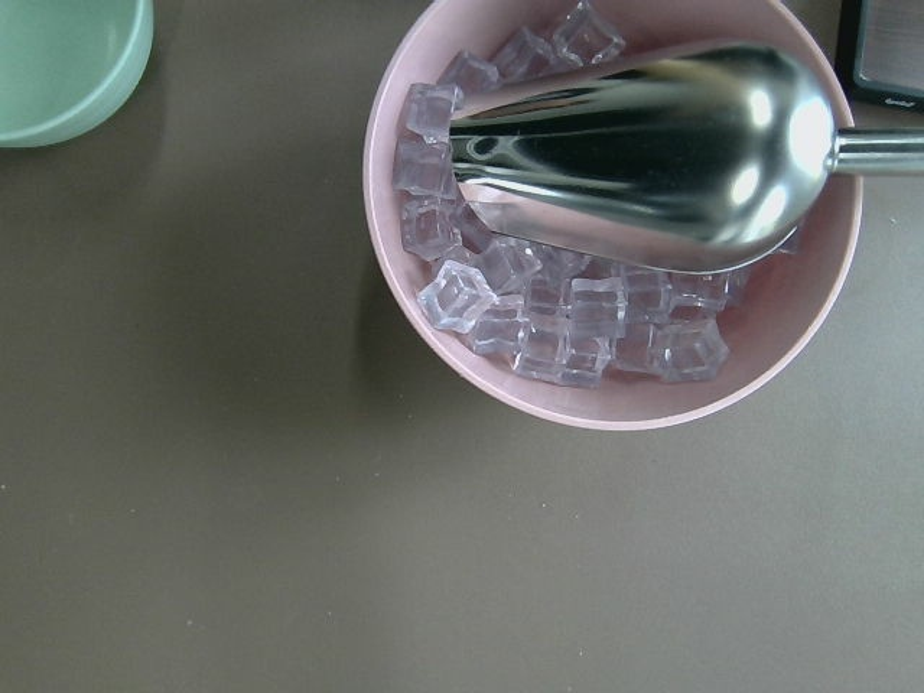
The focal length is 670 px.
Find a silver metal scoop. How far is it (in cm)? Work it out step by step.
Location: (685, 159)
Edges: (667, 53), (715, 270)
Apparent span = sqrt((715 - 667)^2 + (270 - 53)^2) = 222 px
Physical span ≈ 8.7 cm
Distance = focal length * physical span / apparent span = 670 * 8.7 / 222 = 26.3 cm
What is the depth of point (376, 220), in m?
0.255
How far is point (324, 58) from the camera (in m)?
0.351
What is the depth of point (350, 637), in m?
0.339
